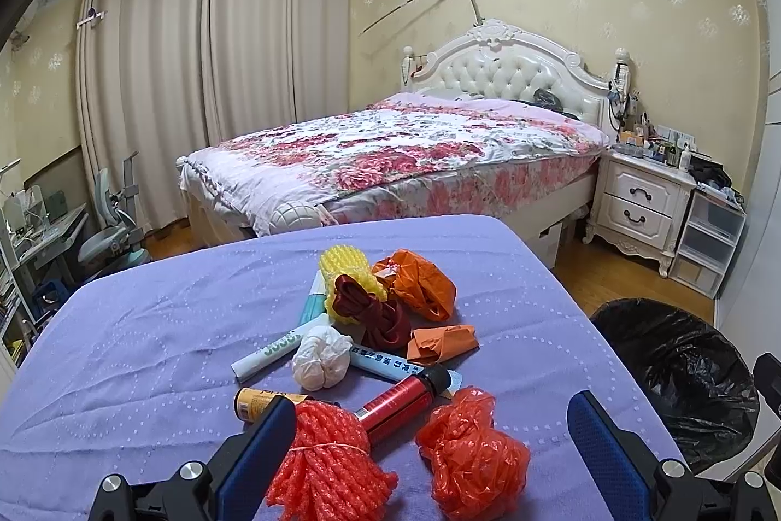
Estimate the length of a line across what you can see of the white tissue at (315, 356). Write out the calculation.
Physical span ≈ 3.5 cm
Opposite edges: (298, 347), (345, 372)
Span in the image = √((345 − 298)² + (372 − 347)²) = 53 px
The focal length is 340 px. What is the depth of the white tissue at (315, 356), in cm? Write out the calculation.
Depth = focal length × physical span / span in the image = 340 × 3.5 / 53 = 22.5 cm
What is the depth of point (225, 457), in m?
0.07
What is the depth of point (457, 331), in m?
0.24
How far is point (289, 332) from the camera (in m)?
0.27
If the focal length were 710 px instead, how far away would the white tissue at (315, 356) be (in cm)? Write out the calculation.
Depth = focal length × physical span / span in the image = 710 × 3.5 / 53 = 46.9 cm
